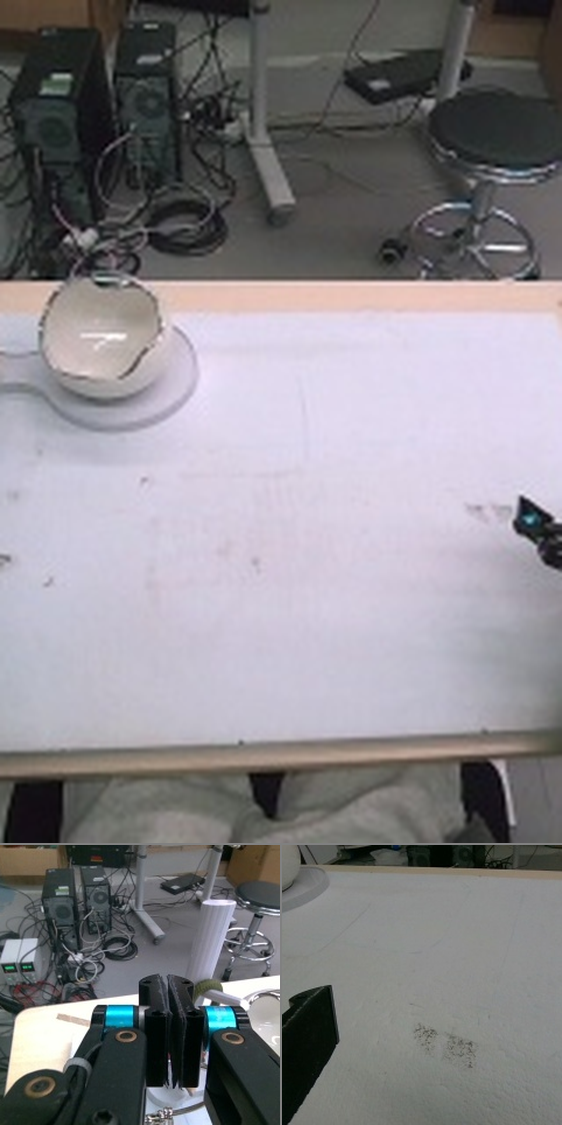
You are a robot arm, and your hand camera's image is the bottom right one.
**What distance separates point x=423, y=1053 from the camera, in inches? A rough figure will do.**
7

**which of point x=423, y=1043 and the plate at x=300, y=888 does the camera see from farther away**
plate at x=300, y=888

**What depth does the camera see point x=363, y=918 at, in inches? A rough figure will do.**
13

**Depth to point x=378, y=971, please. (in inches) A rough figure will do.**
10

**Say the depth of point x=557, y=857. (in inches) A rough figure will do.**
76

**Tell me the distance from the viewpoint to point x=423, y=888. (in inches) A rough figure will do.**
15

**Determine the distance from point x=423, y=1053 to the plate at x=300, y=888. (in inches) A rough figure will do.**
14

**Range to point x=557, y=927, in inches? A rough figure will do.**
11

